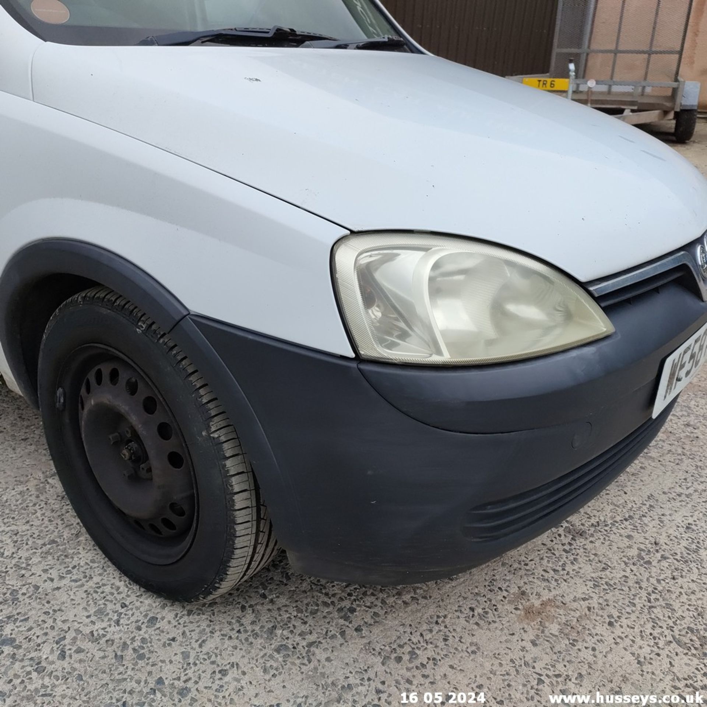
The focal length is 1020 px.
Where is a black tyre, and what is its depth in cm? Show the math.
Location: (147, 451)
Edges: (66, 302), (225, 591)
Size in the image = √((225 − 66)² + (591 − 302)²) = 330 px
Actual size ≈ 56.3 cm
Depth = focal length × actual size ÷ size in the image = 1020 × 56.3 ÷ 330 = 174.0 cm
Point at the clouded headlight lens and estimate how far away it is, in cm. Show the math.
Location: (457, 301)
Edges: (336, 282), (609, 322)
Size in the image = √((609 − 336)² + (322 − 282)²) = 276 px
Actual size ≈ 40.8 cm
Depth = focal length × actual size ÷ size in the image = 1020 × 40.8 ÷ 276 = 150.8 cm
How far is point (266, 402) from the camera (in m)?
1.533
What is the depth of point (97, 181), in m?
1.637
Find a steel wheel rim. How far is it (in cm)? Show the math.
Location: (133, 456)
Edges: (92, 348), (171, 562)
Size in the image = √((171 − 92)² + (562 − 348)²) = 228 px
Actual size ≈ 40.2 cm
Depth = focal length × actual size ÷ size in the image = 1020 × 40.2 ÷ 228 = 179.8 cm
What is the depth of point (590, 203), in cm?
164.0
